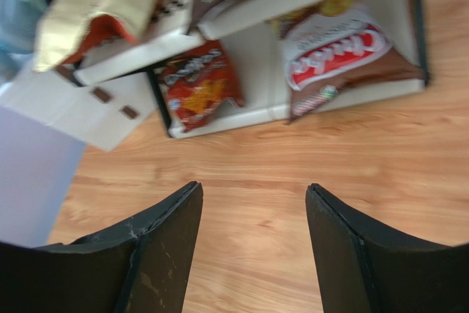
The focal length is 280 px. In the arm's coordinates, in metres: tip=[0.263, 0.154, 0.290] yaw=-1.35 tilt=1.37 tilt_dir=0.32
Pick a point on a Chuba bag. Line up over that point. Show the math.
Chuba bag: at (337, 55)
Going straight down, the gripper lands at: (348, 252)
Gap right in the image: about 0.041 m (as if seen from straight overhead; perspective puts the point's pixel left of the landing spot)
Gap up in the image: about 0.229 m
Image right, in the arm's axes = (cos(yaw), sin(yaw)) = (cos(-1.35), sin(-1.35)) = (0.219, -0.976)
Image up, in the arm's axes = (-sin(yaw), cos(yaw)) = (0.976, 0.219)
Move = gap right * image right + gap up * image up = 0.041 * (0.219, -0.976) + 0.229 * (0.976, 0.219) = (0.232, 0.010) m
Goal = tip + move = (0.263, 0.154) + (0.232, 0.010) = (0.495, 0.164) m
Length of the move = sqrt(0.232^2 + 0.010^2) = 0.232 m
Lined up to begin with (within 0.02 m)? 0.232 >= 0.02, so no
